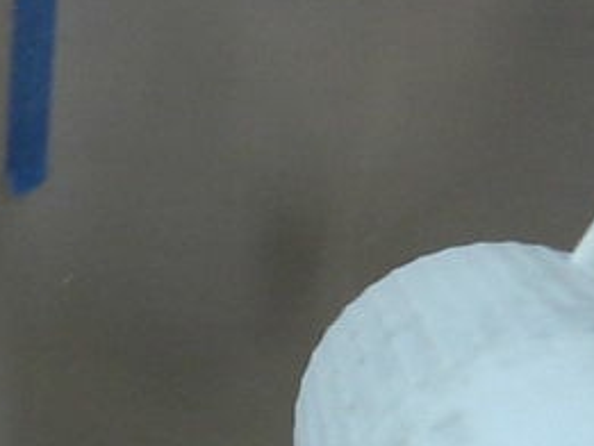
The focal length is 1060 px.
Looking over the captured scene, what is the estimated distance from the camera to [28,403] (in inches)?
10.20

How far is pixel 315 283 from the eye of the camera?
261mm

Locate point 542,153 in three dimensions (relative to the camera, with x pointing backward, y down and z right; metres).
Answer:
(-0.261, -0.016, 0.059)

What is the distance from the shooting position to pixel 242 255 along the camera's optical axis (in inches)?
10.16

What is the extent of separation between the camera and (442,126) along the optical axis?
0.847 feet

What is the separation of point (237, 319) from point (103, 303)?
33 millimetres

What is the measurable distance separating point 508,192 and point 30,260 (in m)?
0.117

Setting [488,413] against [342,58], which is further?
[342,58]

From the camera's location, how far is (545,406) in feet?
0.451

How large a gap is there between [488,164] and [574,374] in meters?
0.122

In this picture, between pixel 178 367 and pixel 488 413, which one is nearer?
pixel 488 413

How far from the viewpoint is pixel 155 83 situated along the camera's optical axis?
250 millimetres

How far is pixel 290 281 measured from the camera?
26.0 centimetres

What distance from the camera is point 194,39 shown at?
0.819 feet

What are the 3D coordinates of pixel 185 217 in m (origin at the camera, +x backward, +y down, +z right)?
(-0.255, -0.001, -0.027)

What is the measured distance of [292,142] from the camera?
255 mm

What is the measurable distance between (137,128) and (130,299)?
4.2 centimetres

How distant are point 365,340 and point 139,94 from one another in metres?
0.095

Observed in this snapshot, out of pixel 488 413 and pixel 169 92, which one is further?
pixel 169 92

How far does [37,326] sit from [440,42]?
11.9 cm

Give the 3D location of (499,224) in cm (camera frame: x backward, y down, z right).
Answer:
(-26.3, 0.1, 4.9)
